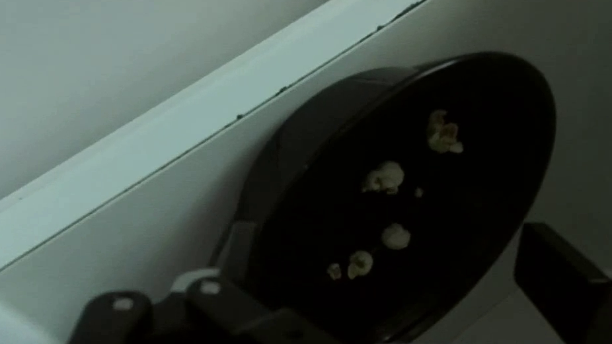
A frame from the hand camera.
How far back from the lens is the spot at x=210, y=308?
Answer: ~10.6 centimeters.
What is the distance between the camera and the bowl at x=464, y=193?
Answer: ~26.7 centimeters.
How far would I have to move to get from the bowl at x=464, y=193 to the spot at x=2, y=24 in a straight line?
Answer: ~22.9 centimeters.
Which of the spot at x=542, y=81 and the spot at x=156, y=85 is the camera farther from?
Answer: The spot at x=156, y=85.
How far is it from the spot at x=542, y=81 over to the spot at x=585, y=65?
Answer: ~13.5 centimeters.
Which would the camera see as farther away: the spot at x=365, y=55 or the spot at x=585, y=65?
Answer: The spot at x=585, y=65.
